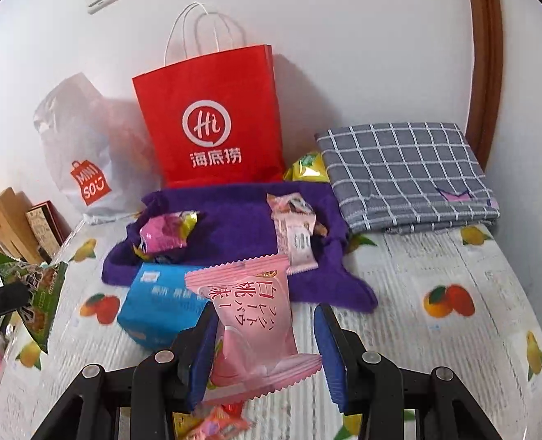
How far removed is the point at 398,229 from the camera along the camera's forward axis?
345 millimetres

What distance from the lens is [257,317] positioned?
97 mm

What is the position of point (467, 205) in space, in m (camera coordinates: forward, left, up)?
(0.345, -0.343, 0.035)

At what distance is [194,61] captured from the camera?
32.0cm

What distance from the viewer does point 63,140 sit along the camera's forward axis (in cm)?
32.9

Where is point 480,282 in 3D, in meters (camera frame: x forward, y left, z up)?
(0.257, -0.296, -0.079)

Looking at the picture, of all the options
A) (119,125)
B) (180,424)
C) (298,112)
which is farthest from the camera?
(298,112)

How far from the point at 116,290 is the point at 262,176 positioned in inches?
12.24

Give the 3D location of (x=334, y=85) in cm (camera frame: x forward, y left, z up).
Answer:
(43.9, -12.4, 26.8)

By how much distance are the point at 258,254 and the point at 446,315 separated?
26.4 cm

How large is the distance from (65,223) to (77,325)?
61.9 cm

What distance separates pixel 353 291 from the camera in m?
0.261

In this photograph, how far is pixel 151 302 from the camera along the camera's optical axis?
0.764 feet

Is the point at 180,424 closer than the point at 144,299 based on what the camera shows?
Yes

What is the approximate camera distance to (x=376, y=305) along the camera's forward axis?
0.846ft

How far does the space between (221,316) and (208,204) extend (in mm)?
377

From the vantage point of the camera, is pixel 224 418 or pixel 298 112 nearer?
pixel 224 418

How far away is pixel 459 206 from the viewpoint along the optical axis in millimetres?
344

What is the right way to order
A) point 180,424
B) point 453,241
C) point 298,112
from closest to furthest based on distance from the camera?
point 180,424 → point 453,241 → point 298,112

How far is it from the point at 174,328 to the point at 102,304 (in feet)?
0.617

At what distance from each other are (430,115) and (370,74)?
165 millimetres

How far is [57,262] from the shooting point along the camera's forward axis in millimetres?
396
